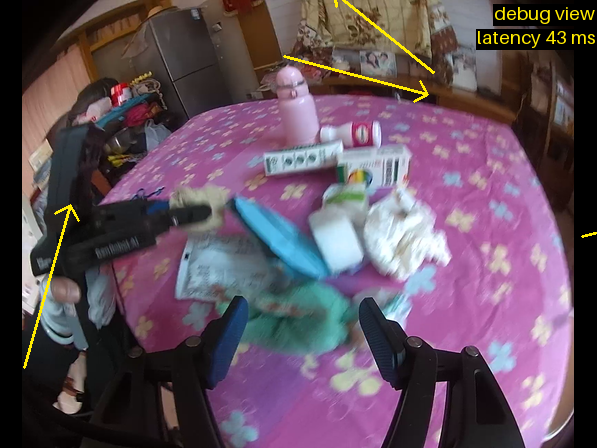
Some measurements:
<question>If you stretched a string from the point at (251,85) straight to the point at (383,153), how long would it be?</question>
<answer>Approximately 83.4 inches.</answer>
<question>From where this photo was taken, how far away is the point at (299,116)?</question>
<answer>Approximately 13.0 inches.</answer>
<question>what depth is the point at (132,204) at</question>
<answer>Approximately 6.3 inches.</answer>
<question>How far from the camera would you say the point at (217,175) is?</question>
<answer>Approximately 15.8 inches.</answer>
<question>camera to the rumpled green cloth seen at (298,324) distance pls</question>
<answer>Approximately 5.6 inches.</answer>
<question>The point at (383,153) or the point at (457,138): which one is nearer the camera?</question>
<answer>The point at (383,153).</answer>
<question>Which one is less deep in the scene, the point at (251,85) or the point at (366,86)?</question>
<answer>The point at (366,86).</answer>
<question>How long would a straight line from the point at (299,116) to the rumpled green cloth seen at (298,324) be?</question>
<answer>Approximately 13.4 inches.</answer>
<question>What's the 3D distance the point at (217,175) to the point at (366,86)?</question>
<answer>Approximately 50.2 inches.</answer>
